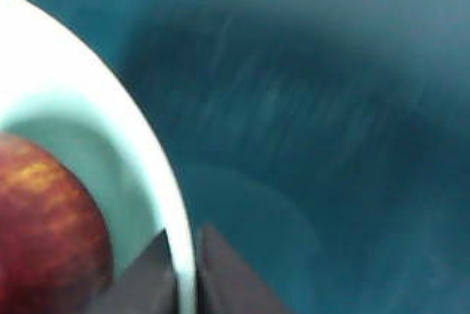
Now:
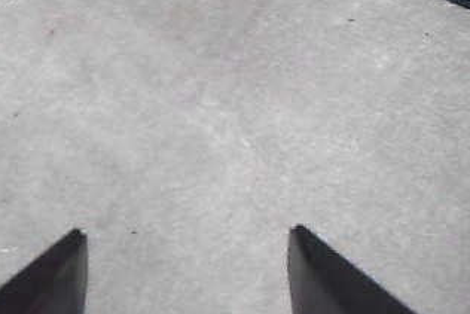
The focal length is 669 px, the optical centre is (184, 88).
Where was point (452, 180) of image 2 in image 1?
out of view
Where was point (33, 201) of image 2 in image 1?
out of view
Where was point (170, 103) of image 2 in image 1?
out of view
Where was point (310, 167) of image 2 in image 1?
out of view
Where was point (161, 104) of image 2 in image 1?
out of view
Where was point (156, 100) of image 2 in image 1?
out of view
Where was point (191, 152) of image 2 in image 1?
out of view
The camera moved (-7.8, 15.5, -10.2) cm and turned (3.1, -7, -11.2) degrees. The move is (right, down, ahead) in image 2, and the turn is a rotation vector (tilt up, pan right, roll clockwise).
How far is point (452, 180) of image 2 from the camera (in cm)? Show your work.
In image 1: out of view, so can't triangulate
Depth by eye: about 28.0 cm
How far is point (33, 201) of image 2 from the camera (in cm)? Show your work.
In image 1: out of view, so can't triangulate
Depth by eye: about 33.5 cm
